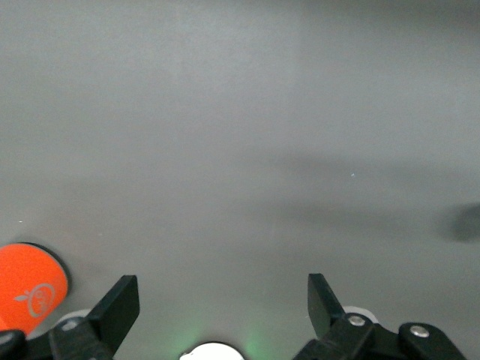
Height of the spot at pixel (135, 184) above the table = 0.0 centimetres.
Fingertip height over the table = 41.1 centimetres.
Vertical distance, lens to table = 54.8 centimetres.
